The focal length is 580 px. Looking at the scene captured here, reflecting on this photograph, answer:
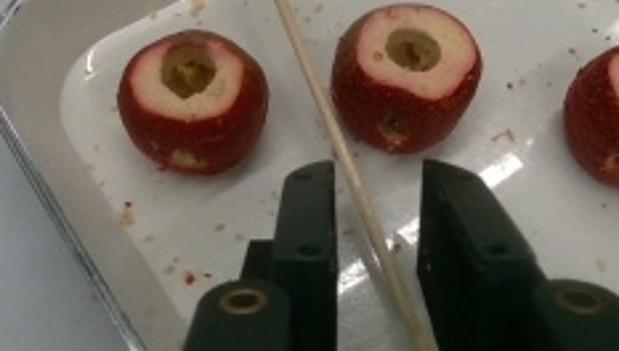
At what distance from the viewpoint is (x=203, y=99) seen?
108mm

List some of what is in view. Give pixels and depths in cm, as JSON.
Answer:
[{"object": "glossy white tray", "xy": [41, 6], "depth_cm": 12.3}, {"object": "thin wooden skewer", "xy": [328, 113], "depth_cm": 12.2}]

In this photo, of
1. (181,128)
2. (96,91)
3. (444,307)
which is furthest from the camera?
(96,91)

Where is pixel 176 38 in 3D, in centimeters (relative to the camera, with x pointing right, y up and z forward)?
(-2.6, 2.7, 11.4)

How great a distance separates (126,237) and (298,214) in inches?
1.88

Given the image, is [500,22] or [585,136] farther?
[500,22]

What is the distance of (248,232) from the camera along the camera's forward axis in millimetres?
115

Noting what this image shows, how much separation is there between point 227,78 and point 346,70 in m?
0.024

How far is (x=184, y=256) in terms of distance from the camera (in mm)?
112

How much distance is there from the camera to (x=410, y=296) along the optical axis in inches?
4.32

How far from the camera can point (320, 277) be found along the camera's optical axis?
70 millimetres

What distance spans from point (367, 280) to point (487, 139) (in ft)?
0.142

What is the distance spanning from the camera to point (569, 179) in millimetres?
123

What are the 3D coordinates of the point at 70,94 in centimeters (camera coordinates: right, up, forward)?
(-5.3, 1.8, 12.9)

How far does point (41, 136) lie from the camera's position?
0.377ft

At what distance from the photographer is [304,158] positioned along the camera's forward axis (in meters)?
0.123

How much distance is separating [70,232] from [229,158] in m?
0.033

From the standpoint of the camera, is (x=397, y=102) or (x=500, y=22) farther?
(x=500, y=22)
